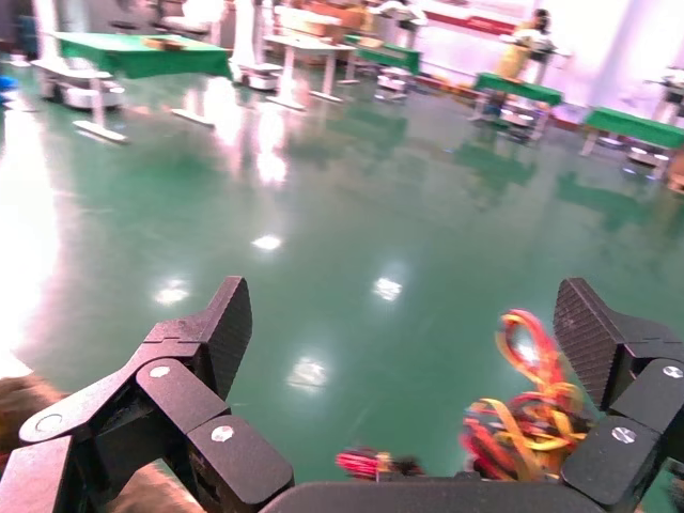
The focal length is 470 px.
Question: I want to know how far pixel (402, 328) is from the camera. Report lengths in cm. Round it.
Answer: About 199 cm

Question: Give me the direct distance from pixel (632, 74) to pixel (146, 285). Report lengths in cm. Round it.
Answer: About 609 cm

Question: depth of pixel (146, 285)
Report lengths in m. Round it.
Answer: About 2.04 m

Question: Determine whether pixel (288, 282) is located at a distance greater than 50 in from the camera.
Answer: Yes

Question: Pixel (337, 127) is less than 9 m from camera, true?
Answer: Yes

